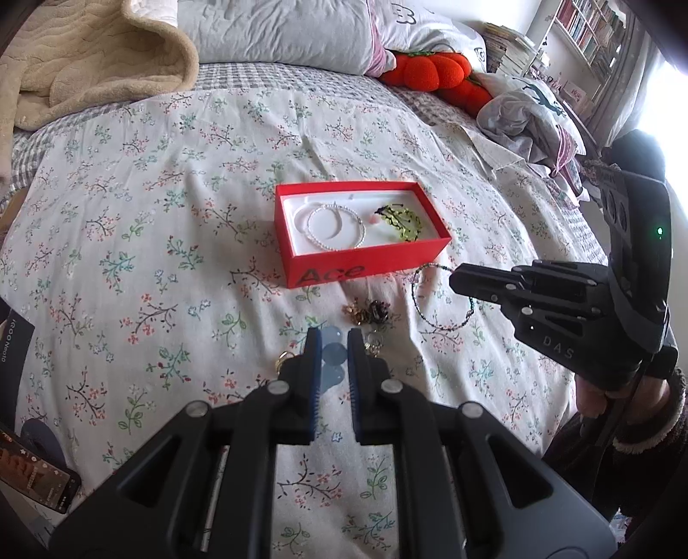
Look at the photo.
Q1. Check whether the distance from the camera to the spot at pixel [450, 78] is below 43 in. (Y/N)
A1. Y

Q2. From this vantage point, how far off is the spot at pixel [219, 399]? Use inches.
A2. Close to 7.4 in.

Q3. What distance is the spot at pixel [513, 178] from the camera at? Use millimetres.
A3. Estimated at 518 mm.

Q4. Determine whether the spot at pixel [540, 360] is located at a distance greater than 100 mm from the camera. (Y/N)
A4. Y

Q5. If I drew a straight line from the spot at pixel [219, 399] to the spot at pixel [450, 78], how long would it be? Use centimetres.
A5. It comes to 100.7 cm.

